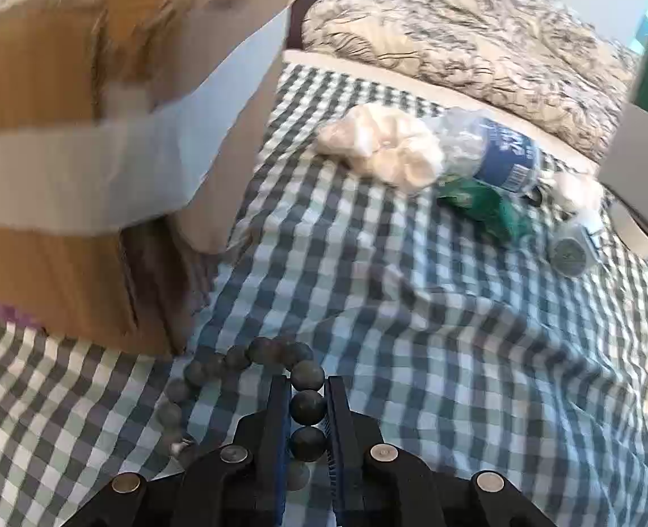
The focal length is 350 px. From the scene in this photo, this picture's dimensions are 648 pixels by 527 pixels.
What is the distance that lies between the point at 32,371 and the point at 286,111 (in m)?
0.303

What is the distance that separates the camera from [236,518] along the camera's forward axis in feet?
0.189

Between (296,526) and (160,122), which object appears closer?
(160,122)

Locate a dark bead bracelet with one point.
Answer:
[258,356]

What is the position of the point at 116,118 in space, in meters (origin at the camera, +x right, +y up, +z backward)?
(-0.041, 0.030, -0.057)

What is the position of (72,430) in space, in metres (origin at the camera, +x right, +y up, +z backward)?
(-0.116, -0.074, -0.117)

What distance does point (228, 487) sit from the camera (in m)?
0.063

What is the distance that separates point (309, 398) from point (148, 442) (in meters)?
0.081

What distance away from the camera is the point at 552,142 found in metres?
0.432

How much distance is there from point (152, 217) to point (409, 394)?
0.453 feet

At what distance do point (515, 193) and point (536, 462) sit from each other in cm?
23.4

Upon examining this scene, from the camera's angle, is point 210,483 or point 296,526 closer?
point 210,483

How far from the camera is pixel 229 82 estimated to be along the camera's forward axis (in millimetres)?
97

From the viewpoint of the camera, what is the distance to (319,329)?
6.82 inches

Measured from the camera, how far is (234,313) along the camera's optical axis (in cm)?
17.4

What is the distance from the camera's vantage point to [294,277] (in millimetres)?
191

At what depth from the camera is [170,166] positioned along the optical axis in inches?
2.91

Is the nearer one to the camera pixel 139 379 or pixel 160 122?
pixel 160 122
